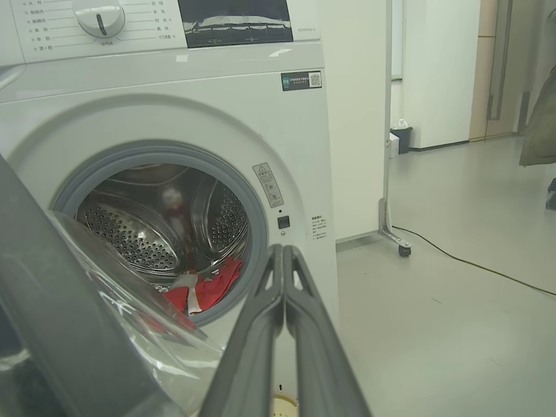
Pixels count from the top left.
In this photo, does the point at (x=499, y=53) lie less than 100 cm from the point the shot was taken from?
no

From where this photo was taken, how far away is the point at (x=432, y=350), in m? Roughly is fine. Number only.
0.72

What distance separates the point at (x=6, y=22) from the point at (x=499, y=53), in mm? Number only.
3602

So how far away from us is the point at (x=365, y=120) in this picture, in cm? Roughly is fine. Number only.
106

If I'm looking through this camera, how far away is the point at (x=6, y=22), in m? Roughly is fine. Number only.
0.29

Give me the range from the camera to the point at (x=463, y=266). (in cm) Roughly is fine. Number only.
104

